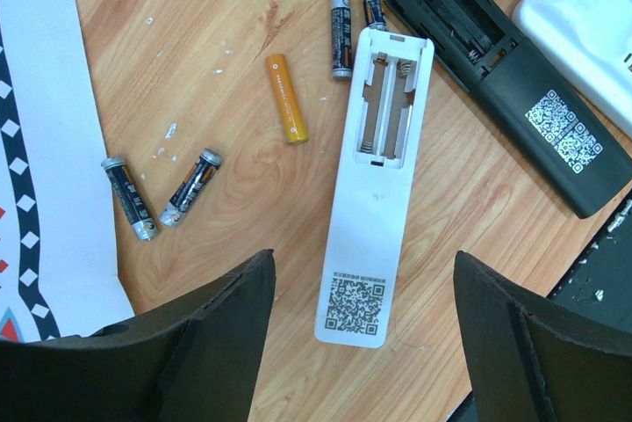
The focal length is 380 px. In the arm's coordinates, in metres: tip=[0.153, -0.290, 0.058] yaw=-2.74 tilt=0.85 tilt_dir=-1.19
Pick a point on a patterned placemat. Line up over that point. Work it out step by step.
Patterned placemat: pixel (42, 158)
Going straight down, the gripper lands at: (362, 249)
Offset right in the image ≈ -0.158 m
Offset up in the image ≈ 0.041 m
Image right, in the arm's axes = (cos(yaw), sin(yaw)) = (cos(-2.74), sin(-2.74)) = (-0.920, -0.391)
Image up, in the arm's axes = (-sin(yaw), cos(yaw)) = (0.391, -0.920)
Move = offset right * image right + offset up * image up = -0.158 * (-0.920, -0.391) + 0.041 * (0.391, -0.920) = (0.161, 0.024) m
Target = tip + move = (0.153, -0.290) + (0.161, 0.024) = (0.314, -0.266) m
Distance to move = sqrt(0.161^2 + 0.024^2) = 0.163 m
Lined up already (within 0.02 m)? 0.163 >= 0.02, so no
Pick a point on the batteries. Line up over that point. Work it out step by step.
Batteries: pixel (285, 98)
Going straight down, the gripper lands at: (362, 249)
Offset right in the image ≈ -0.038 m
Offset up in the image ≈ 0.072 m
Image right, in the arm's axes = (cos(yaw), sin(yaw)) = (cos(-2.74), sin(-2.74)) = (-0.920, -0.391)
Image up, in the arm's axes = (-sin(yaw), cos(yaw)) = (0.391, -0.920)
Move = offset right * image right + offset up * image up = -0.038 * (-0.920, -0.391) + 0.072 * (0.391, -0.920) = (0.063, -0.051) m
Target = tip + move = (0.153, -0.290) + (0.063, -0.051) = (0.216, -0.341) m
Distance to move = sqrt(0.063^2 + (-0.051)^2) = 0.081 m
Lined up already (within 0.02 m)? 0.081 >= 0.02, so no
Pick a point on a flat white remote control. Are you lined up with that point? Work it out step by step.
Flat white remote control: pixel (376, 202)
Going straight down, the gripper lands at: (362, 249)
Offset right in the image ≈ 0.006 m
Offset up in the image ≈ 0.022 m
Image right, in the arm's axes = (cos(yaw), sin(yaw)) = (cos(-2.74), sin(-2.74)) = (-0.920, -0.391)
Image up, in the arm's axes = (-sin(yaw), cos(yaw)) = (0.391, -0.920)
Move = offset right * image right + offset up * image up = 0.006 * (-0.920, -0.391) + 0.022 * (0.391, -0.920) = (0.003, -0.023) m
Target = tip + move = (0.153, -0.290) + (0.003, -0.023) = (0.156, -0.313) m
Distance to move = sqrt(0.003^2 + (-0.023)^2) = 0.023 m
Lined up (within 0.02 m)? 0.023 >= 0.02, so no
